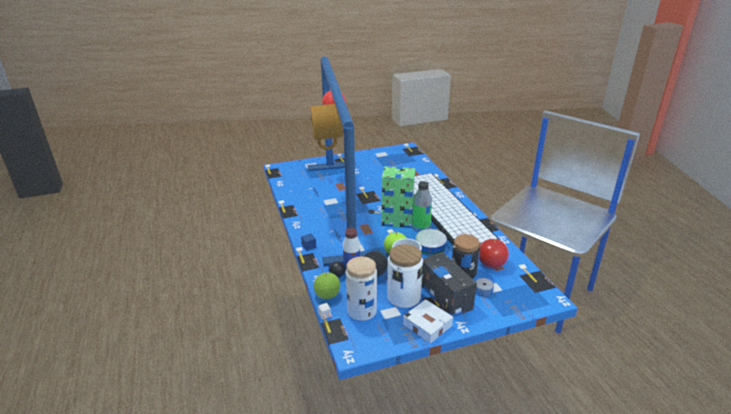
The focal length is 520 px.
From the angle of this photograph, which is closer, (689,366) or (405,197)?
(405,197)

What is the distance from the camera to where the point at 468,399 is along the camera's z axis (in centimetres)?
206.5

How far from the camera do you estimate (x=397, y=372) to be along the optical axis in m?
2.186

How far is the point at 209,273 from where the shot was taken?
108.64 inches

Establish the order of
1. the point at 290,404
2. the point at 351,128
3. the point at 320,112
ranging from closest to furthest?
the point at 351,128 < the point at 320,112 < the point at 290,404

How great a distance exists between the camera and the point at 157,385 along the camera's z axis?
2138 mm

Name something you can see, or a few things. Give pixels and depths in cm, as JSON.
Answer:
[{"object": "can", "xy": [431, 241], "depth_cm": 141.2}, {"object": "mug", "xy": [326, 124], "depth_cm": 133.7}, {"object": "gear", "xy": [484, 287], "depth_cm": 126.6}, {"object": "jar", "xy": [466, 254], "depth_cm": 127.7}]

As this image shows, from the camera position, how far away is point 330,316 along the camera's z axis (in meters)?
1.197

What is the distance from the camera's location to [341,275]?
52.21 inches

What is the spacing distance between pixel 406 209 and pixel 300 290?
1293mm

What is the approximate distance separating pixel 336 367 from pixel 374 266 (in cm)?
23.1

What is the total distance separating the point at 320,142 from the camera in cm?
140.3

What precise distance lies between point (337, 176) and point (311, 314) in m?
0.930

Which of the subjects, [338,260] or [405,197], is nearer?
[338,260]

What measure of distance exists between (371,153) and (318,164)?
0.736ft

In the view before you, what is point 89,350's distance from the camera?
2.307 metres

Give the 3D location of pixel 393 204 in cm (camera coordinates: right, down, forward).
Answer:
(8.1, -0.6, 149.9)

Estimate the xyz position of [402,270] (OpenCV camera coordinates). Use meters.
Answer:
(0.085, 0.143, 1.177)
